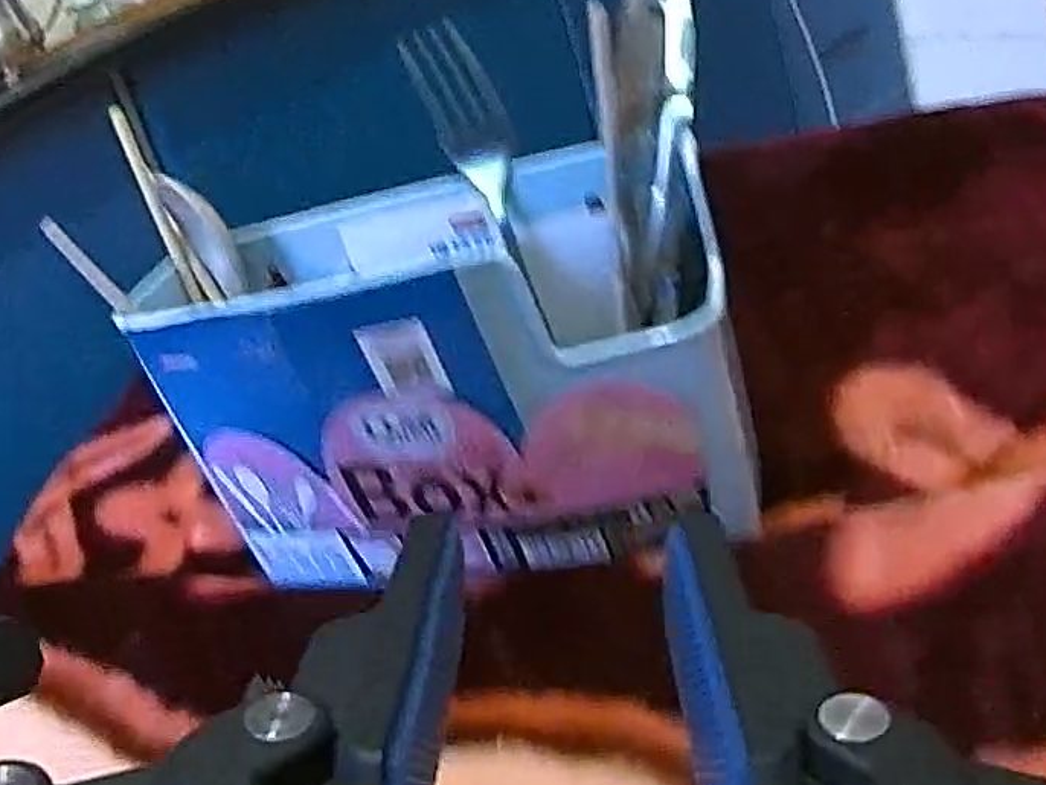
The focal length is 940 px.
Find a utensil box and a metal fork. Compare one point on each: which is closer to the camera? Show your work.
Utensil box: at (406, 378), depth ≈ 25.7 cm
Metal fork: at (474, 131), depth ≈ 29.7 cm
Compare the depths: 25.7 < 29.7
Closer to the camera: utensil box
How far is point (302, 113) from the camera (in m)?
0.783
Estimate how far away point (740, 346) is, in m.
0.377
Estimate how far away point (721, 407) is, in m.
0.269
